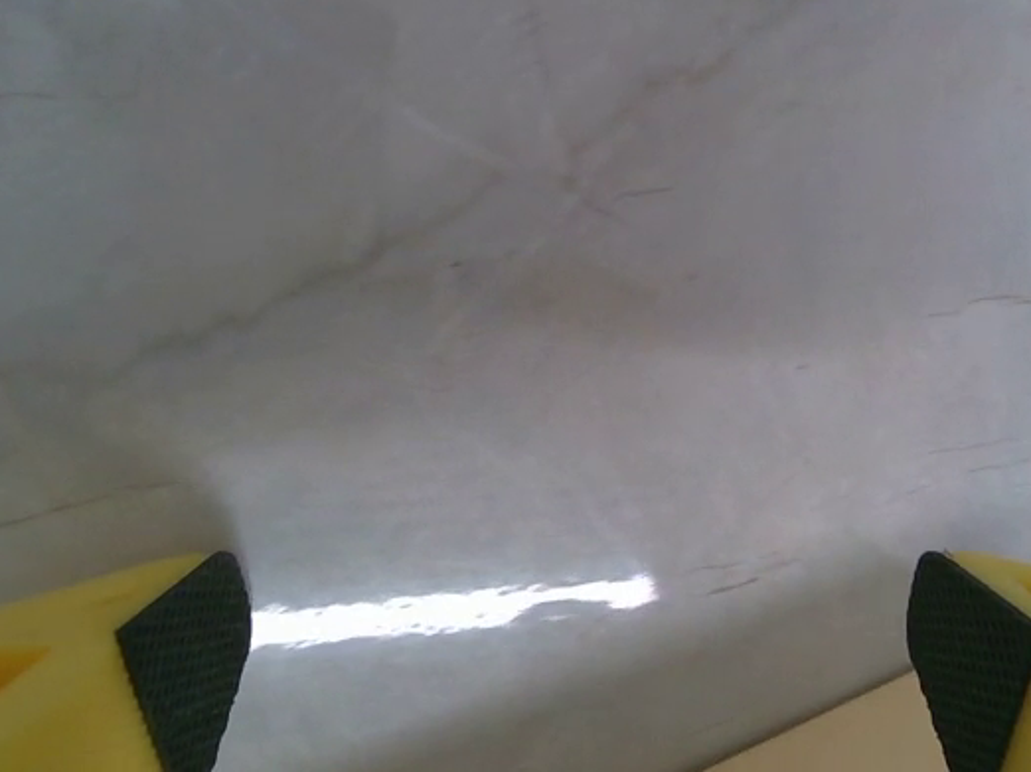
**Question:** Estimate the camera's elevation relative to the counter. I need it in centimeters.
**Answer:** 9.1 centimeters

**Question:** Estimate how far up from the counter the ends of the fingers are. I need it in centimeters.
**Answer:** 1.7 centimeters

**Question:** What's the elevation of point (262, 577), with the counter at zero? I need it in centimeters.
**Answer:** 0.0 centimeters

